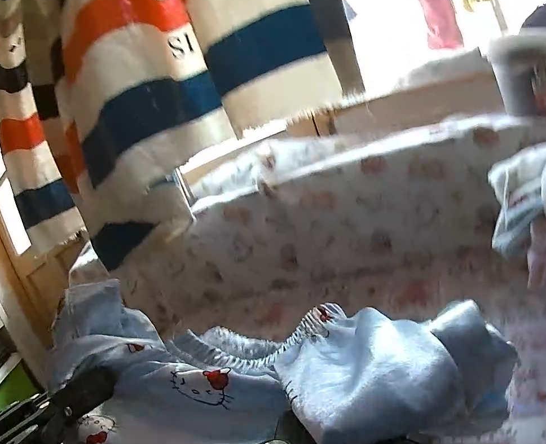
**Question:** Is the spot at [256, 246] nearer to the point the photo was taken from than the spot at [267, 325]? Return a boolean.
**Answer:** false

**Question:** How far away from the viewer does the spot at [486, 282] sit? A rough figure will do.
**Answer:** ~30 cm

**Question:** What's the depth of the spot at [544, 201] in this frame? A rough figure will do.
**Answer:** ~18 cm

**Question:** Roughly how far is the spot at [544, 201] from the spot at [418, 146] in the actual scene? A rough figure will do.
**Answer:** ~19 cm

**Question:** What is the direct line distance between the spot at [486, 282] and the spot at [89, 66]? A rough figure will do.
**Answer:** ~50 cm

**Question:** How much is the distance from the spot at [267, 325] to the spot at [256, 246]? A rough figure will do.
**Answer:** ~12 cm

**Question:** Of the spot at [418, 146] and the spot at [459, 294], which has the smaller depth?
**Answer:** the spot at [459, 294]

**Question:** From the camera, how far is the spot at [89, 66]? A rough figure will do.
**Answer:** ~34 cm

